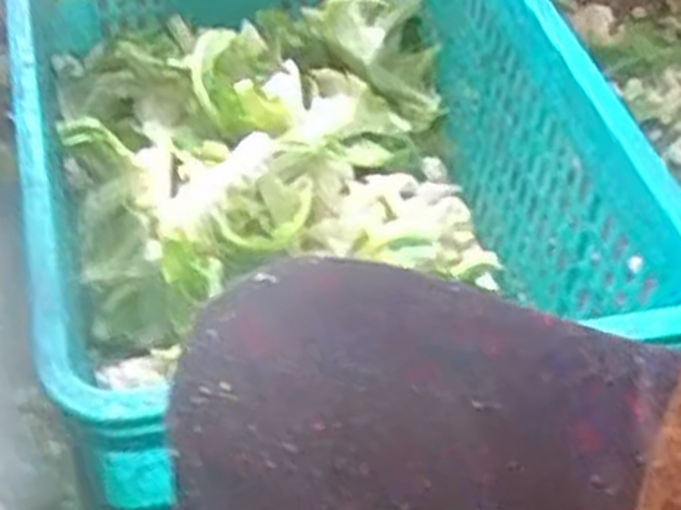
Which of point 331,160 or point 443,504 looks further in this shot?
point 331,160

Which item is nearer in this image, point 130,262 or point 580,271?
point 580,271

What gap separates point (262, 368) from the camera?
1.168 feet

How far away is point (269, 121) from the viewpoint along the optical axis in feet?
2.701

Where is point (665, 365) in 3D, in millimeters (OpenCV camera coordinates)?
(109, 37, 399)

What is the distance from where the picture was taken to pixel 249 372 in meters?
0.358

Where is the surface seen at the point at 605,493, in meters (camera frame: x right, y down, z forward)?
(0.080, 0.073, 0.361)

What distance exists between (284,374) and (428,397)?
0.046 m

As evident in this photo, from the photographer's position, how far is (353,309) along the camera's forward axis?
1.216 feet

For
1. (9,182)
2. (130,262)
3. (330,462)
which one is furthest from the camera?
(9,182)

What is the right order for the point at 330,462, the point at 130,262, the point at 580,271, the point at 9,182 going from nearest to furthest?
the point at 330,462 < the point at 580,271 < the point at 130,262 < the point at 9,182

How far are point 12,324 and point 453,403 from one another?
1.907 feet

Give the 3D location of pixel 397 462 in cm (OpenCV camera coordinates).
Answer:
(1.7, 6.4, 35.5)

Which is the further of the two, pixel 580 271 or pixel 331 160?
pixel 331 160

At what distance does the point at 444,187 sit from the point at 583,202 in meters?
0.204

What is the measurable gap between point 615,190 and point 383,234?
0.205 meters

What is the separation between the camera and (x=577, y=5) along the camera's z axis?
1181 mm

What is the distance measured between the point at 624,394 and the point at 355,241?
1.480ft

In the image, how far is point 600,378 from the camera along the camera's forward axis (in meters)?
0.385

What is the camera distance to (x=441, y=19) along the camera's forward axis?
35.58 inches

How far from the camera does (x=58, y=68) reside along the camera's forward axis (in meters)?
0.948

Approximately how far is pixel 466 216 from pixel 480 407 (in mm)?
540

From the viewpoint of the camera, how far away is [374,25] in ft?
3.012
